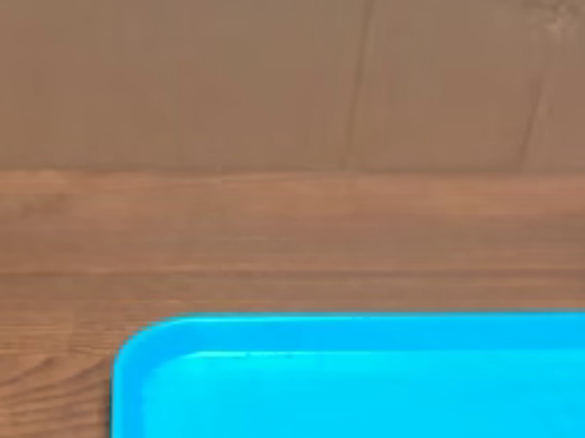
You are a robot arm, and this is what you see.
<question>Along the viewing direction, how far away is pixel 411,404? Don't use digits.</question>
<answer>Thirty-eight centimetres</answer>
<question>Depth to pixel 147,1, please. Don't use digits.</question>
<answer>Fifty-four centimetres</answer>
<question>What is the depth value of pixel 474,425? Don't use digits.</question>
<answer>Thirty-eight centimetres</answer>
